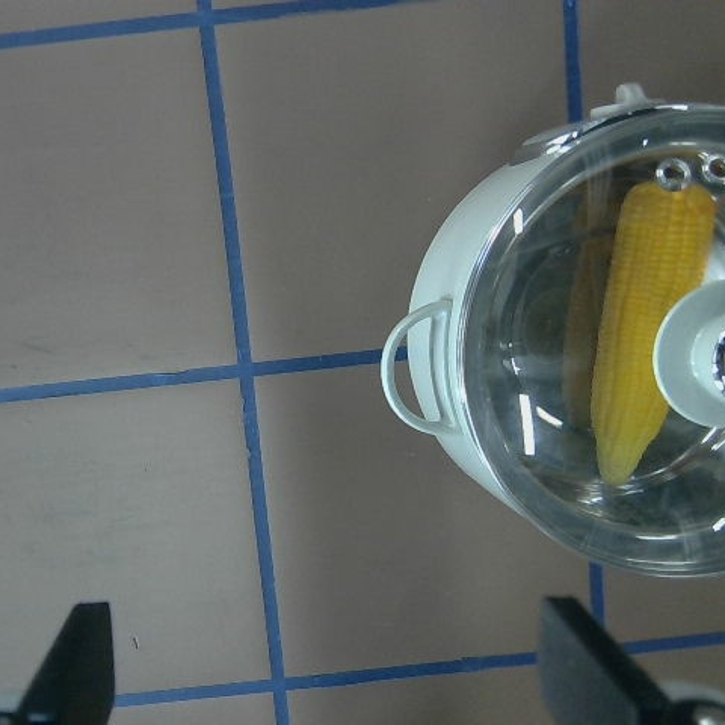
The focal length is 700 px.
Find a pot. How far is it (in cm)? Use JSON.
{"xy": [524, 331], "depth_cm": 44.6}
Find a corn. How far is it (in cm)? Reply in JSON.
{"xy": [665, 227], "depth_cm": 38.9}
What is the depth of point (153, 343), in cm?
49.1
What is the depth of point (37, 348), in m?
0.49
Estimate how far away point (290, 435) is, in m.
0.50
